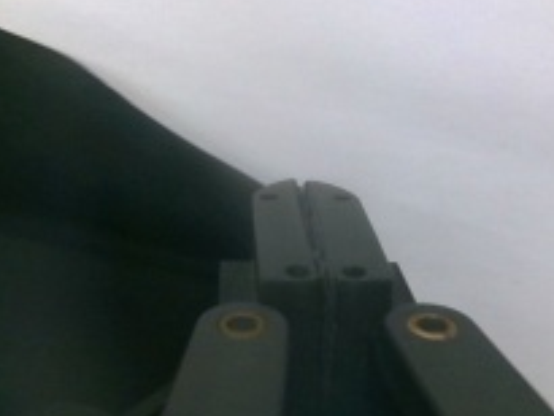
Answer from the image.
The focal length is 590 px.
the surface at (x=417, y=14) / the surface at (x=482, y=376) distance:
13 centimeters.
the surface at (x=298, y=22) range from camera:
17 centimeters.
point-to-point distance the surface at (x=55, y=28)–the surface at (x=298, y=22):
7 centimeters.
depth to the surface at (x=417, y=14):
17 centimeters.
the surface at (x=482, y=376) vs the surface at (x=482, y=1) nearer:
The surface at (x=482, y=376).
